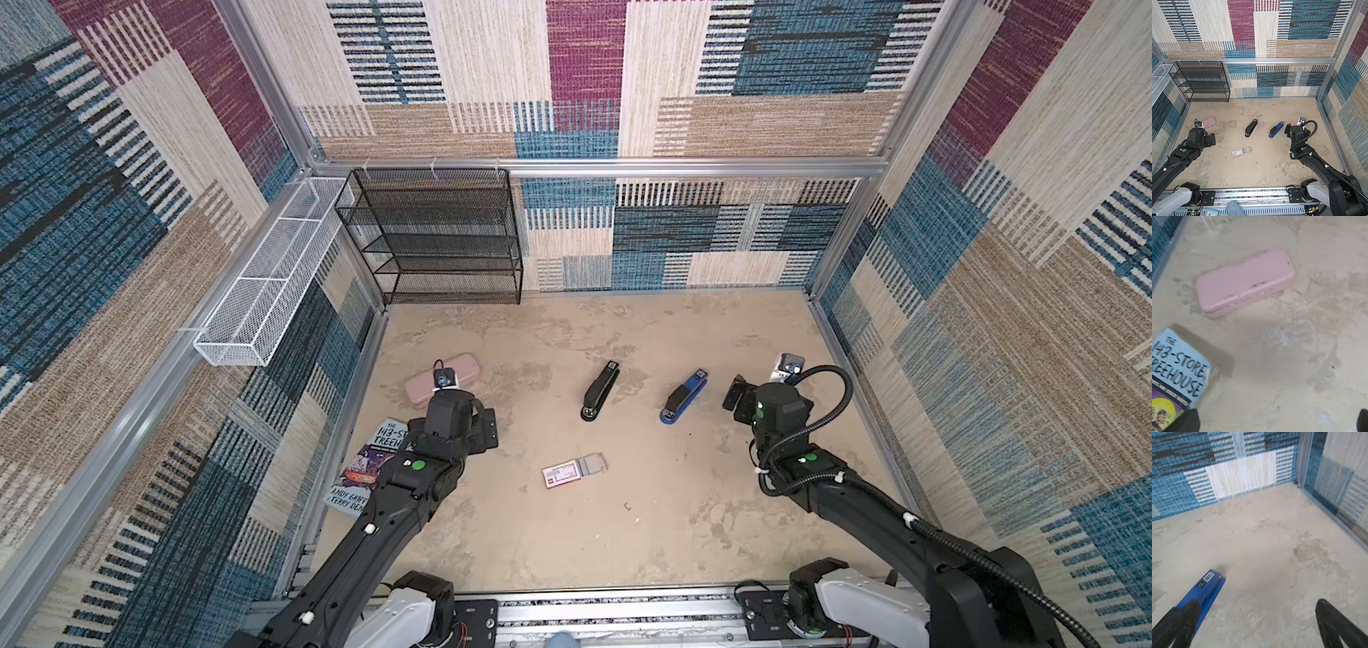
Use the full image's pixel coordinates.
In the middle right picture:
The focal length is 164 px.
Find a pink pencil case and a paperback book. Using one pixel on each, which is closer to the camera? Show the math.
Pink pencil case: at (1245, 281), depth ≈ 26.7 cm
Paperback book: at (1152, 386), depth ≈ 21.7 cm
Depths: 21.7 < 26.7
Closer to the camera: paperback book
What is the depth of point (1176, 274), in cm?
32.2
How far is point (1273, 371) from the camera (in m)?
0.242
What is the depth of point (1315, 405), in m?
0.222
